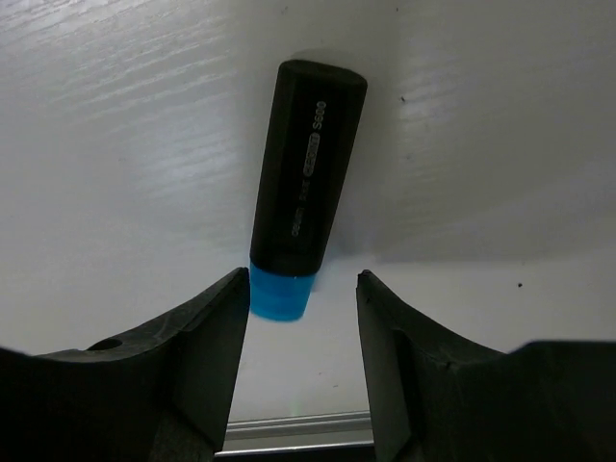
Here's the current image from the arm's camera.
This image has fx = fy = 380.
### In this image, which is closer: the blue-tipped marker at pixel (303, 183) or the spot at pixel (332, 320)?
The blue-tipped marker at pixel (303, 183)

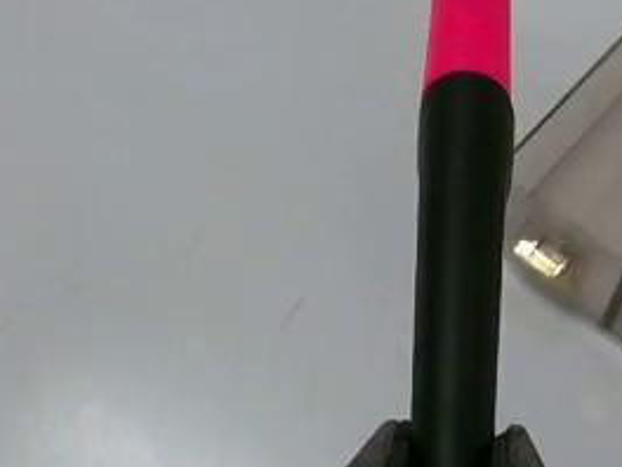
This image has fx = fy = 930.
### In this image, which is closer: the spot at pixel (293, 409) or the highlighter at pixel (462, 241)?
The highlighter at pixel (462, 241)

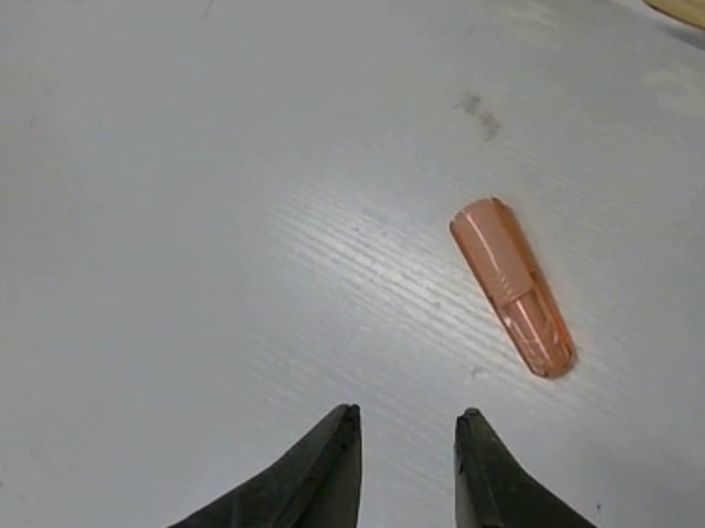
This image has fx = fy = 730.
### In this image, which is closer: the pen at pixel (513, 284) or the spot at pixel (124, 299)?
The pen at pixel (513, 284)

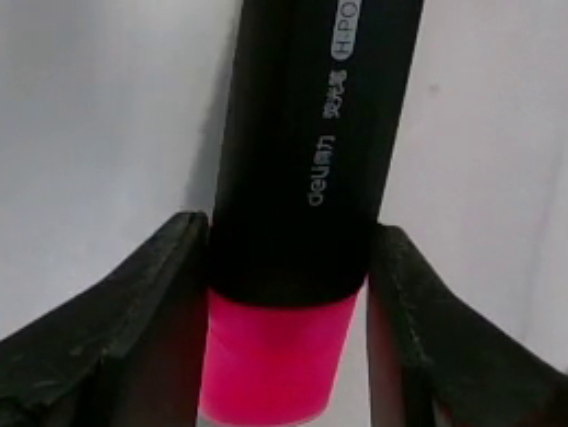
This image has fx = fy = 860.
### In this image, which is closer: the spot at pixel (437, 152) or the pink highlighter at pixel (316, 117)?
The pink highlighter at pixel (316, 117)

